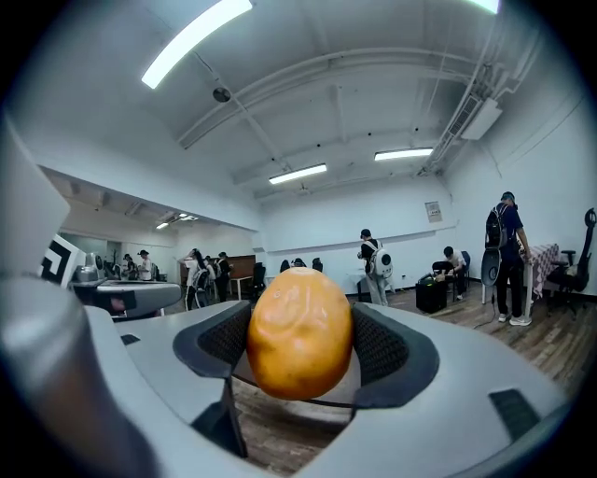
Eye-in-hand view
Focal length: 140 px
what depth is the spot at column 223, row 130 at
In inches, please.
approximately 90.5 in
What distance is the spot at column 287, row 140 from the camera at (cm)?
approximately 280.4 cm
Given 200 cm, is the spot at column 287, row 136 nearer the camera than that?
no
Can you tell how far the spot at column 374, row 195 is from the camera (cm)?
approximately 392.2 cm
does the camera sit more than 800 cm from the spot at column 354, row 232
no
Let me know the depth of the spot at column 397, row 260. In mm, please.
approximately 3555 mm
